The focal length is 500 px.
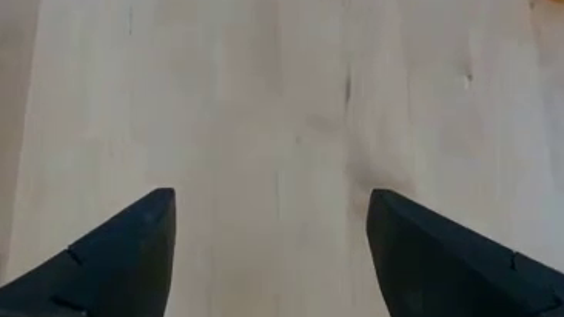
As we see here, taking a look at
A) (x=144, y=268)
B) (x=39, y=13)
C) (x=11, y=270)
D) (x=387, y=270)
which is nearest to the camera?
(x=144, y=268)

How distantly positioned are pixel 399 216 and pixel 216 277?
10.30 inches

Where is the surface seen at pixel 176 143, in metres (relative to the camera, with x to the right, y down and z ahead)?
(-0.077, -0.011, 0.356)

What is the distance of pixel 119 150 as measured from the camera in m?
0.35

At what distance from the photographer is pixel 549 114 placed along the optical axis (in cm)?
38.0

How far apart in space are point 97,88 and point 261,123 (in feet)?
0.41

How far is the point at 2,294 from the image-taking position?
0.06 metres

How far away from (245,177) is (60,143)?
0.14 metres

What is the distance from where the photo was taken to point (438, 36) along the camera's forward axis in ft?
1.27

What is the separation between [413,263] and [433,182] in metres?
0.28

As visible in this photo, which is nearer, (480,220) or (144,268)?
(144,268)

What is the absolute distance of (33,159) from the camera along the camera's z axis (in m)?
0.34

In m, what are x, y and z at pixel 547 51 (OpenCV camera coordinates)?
(0.197, -0.081, 0.391)

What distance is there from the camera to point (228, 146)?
1.174 ft

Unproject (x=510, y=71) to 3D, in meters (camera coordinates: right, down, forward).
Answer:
(0.168, -0.065, 0.386)

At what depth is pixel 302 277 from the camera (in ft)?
1.12

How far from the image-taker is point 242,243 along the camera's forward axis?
1.130 ft

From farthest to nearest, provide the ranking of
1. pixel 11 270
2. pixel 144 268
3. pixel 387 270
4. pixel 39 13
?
pixel 39 13, pixel 11 270, pixel 387 270, pixel 144 268

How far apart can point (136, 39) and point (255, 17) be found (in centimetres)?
9.3

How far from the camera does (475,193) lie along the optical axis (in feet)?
1.19

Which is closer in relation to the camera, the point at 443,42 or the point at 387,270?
the point at 387,270

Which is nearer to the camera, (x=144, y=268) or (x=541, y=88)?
(x=144, y=268)

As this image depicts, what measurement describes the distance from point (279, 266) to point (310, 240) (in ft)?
0.09
